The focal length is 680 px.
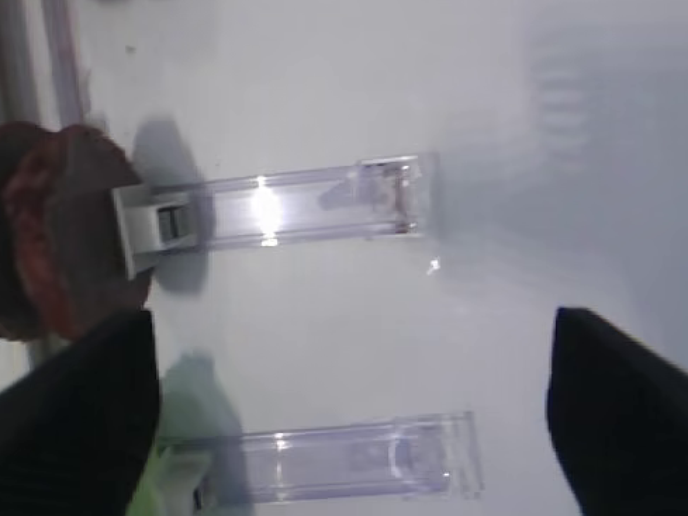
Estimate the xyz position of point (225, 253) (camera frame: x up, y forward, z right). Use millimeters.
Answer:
(2, 336, -58)

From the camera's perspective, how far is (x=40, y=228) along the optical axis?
24.2 cm

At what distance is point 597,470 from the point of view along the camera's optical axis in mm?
104

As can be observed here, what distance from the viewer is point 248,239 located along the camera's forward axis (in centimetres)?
33.3

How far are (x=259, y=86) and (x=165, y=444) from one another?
18.3 cm

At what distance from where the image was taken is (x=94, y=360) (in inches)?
3.88

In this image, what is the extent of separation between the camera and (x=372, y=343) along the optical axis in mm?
333

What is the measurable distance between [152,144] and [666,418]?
0.952 ft

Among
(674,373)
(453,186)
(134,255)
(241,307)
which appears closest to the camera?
(674,373)

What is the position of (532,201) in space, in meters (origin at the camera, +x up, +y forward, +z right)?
(0.026, 0.312, 0.086)

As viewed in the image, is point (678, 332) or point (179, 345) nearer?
point (678, 332)

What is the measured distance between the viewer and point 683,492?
79 millimetres

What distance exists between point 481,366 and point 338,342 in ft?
0.226

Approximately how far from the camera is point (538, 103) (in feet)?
0.999

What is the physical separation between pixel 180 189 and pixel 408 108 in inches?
4.56

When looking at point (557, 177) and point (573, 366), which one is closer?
point (573, 366)

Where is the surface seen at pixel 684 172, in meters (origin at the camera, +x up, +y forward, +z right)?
(0.038, 0.301, 0.150)

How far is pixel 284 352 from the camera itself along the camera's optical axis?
0.340m

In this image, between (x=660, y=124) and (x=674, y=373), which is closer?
(x=674, y=373)

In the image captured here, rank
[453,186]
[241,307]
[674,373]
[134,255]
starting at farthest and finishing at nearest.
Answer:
[241,307]
[453,186]
[134,255]
[674,373]

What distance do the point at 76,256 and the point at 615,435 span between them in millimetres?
215

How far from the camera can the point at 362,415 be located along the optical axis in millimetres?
339

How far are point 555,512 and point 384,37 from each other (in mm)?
237
